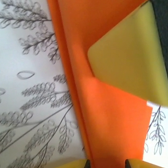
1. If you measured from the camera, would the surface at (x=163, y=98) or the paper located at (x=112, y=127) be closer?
the surface at (x=163, y=98)
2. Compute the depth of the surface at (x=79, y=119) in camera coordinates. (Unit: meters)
0.098 meters
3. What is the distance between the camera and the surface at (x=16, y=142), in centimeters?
8.3 centimeters
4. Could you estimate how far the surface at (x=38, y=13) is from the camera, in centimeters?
9.5 centimeters
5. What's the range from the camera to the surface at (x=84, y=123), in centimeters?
9.8 centimeters
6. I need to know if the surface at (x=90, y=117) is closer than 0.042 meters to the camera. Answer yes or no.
no
